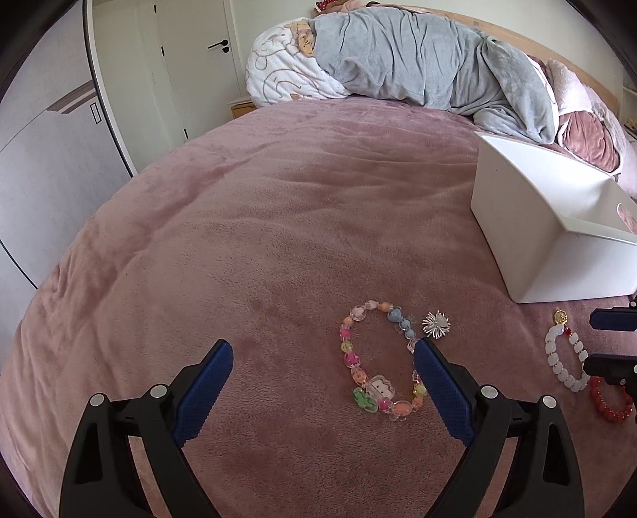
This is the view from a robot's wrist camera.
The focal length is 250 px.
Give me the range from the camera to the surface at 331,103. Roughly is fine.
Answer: 63 cm.
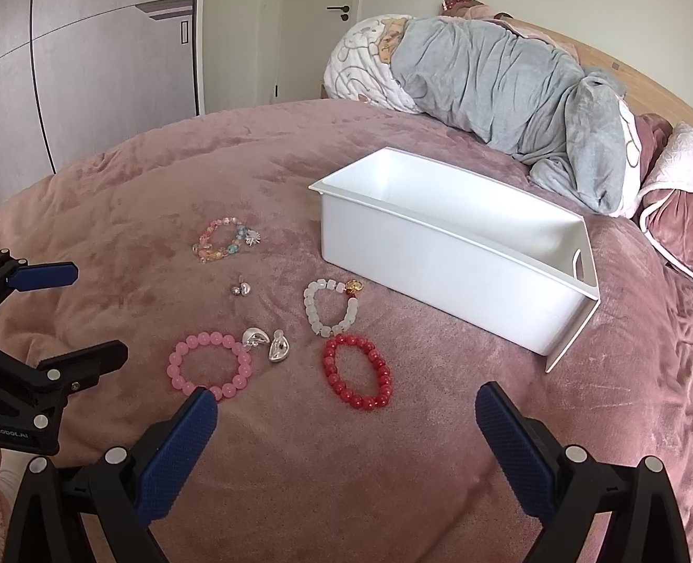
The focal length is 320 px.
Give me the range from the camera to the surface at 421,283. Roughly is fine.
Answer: 32 cm.
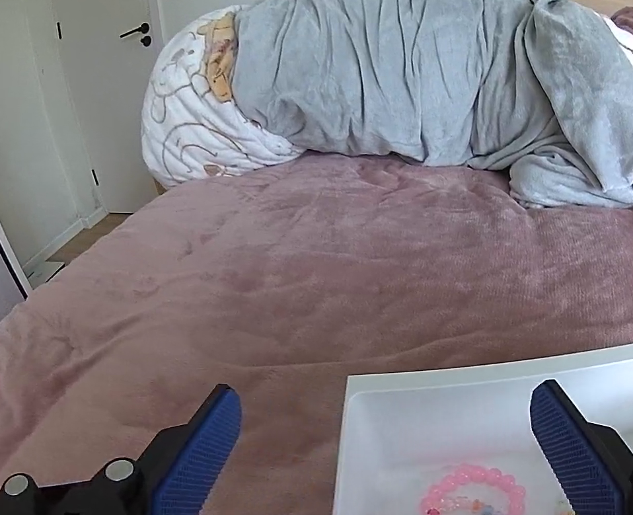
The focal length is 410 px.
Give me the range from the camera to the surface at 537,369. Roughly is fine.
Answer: 21 cm.
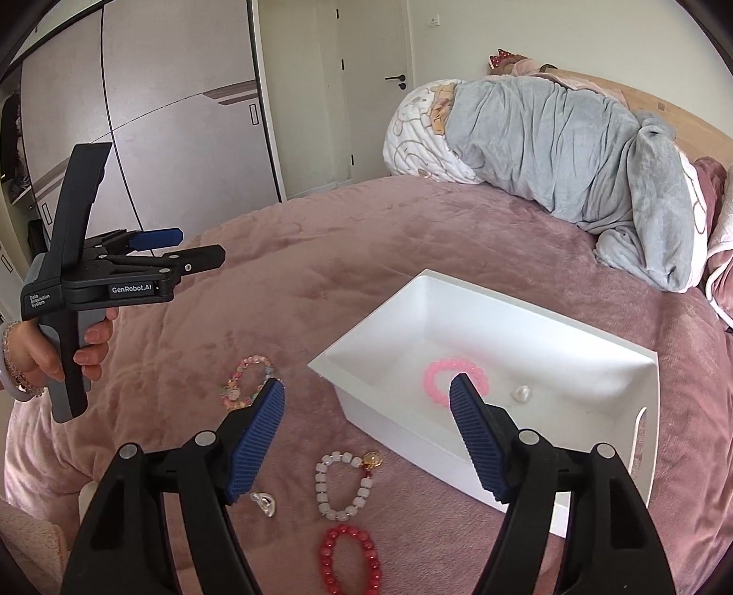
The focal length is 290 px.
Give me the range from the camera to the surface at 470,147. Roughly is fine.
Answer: 73 cm.
